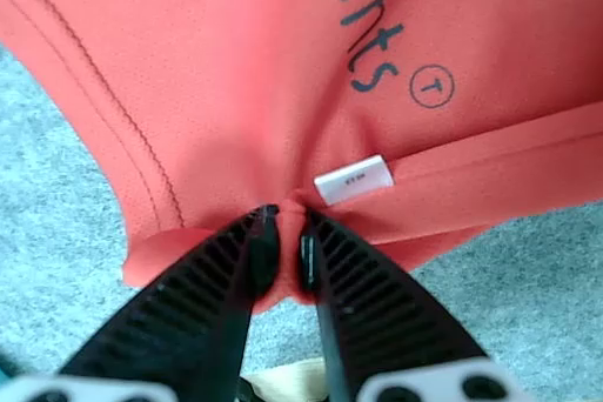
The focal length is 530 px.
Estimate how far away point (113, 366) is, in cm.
8.0
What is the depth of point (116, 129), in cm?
14.6
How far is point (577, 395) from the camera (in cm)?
22.1
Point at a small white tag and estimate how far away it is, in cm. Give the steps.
Position in the image: (353, 178)
Edge pixels: (319, 192), (388, 169)
Apparent size = sqrt((388 - 319)**2 + (192 - 169)**2) = 73 px
Physical size ~ 2.0 cm
Depth = focal length * physical size / apparent size = 530 * 2.0 / 73 = 14.5 cm
